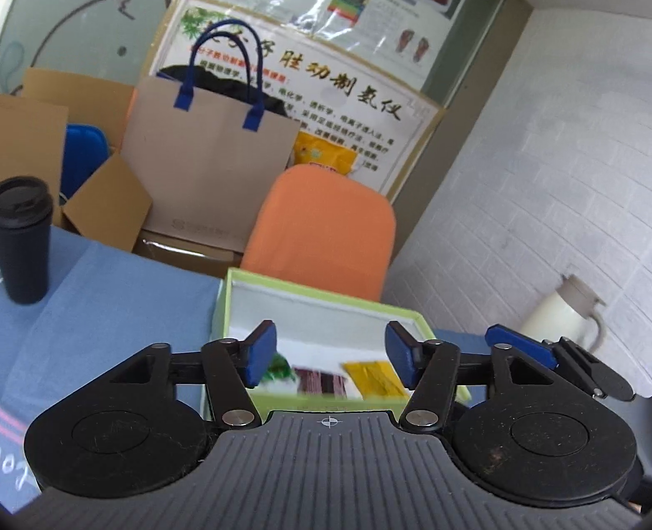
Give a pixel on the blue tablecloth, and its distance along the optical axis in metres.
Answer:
(101,293), 0.312 metres

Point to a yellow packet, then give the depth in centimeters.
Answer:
(375, 379), 40.9 centimeters

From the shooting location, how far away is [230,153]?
700mm

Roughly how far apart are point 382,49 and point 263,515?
107.6 centimetres

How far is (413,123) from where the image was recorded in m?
0.970

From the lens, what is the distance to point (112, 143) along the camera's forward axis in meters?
0.571

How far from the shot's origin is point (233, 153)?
703 millimetres

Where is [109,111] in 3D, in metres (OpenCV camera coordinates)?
(-0.504, -0.348, 0.526)

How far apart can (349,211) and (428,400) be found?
2.281ft

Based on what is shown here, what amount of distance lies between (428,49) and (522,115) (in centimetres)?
38.1

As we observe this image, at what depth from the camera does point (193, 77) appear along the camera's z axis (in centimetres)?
60.1

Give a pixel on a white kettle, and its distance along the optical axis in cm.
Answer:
[566, 314], 46.5 cm

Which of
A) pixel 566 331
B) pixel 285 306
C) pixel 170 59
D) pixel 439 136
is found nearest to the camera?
pixel 285 306

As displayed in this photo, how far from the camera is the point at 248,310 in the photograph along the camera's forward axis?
375mm

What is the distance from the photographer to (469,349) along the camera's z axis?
599 mm

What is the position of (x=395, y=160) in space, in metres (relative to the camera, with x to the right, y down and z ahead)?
(0.246, -0.375, 1.052)

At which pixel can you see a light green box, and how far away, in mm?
(323, 296), 388 mm

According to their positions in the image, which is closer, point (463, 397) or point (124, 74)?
point (463, 397)

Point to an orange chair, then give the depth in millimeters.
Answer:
(327, 230), 734 millimeters

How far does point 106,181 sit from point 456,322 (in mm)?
988

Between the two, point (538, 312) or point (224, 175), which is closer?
point (538, 312)

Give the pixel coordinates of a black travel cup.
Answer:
(22,239)

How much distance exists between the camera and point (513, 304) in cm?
71.4
